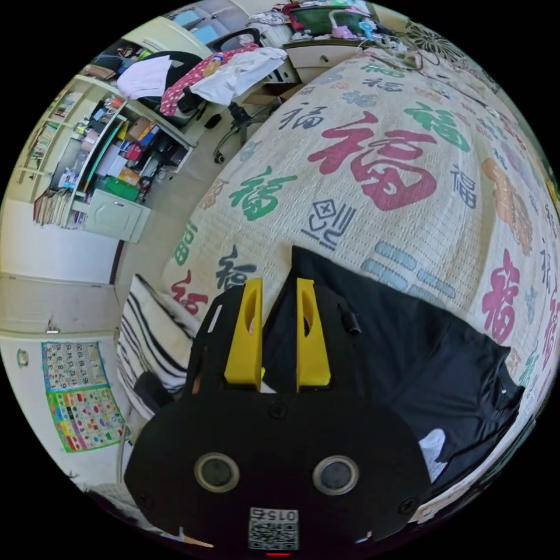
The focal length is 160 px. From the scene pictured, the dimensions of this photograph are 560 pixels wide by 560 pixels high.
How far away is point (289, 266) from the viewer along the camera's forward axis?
0.22m

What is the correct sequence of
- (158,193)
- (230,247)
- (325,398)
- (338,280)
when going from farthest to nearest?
(158,193) → (230,247) → (338,280) → (325,398)

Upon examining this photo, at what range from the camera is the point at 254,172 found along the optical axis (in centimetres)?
27.0

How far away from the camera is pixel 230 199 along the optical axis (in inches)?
11.17

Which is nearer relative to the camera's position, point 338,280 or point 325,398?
point 325,398

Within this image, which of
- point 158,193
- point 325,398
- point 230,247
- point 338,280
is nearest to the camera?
point 325,398

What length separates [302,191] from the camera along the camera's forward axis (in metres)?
0.22

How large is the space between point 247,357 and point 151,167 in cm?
258.8

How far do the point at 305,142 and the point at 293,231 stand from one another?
0.621 feet

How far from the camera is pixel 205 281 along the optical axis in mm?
282

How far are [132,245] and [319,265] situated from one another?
7.964 feet

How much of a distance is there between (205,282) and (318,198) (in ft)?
0.77

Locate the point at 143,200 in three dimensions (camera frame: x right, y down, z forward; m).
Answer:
(-1.786, -1.112, 1.569)

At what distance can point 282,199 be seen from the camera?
234 millimetres

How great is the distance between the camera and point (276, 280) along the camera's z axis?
0.717 feet

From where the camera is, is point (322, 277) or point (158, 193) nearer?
point (322, 277)

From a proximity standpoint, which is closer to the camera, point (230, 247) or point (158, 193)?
point (230, 247)

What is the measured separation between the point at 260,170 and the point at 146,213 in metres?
1.98

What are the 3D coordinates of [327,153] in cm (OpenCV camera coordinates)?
(8.2, -21.7, 21.5)

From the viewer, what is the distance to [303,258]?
0.21m

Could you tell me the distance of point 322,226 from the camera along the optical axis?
204 mm

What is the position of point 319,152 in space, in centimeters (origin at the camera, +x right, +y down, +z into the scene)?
(7.0, -22.4, 22.1)

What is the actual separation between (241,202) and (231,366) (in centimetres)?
28.2
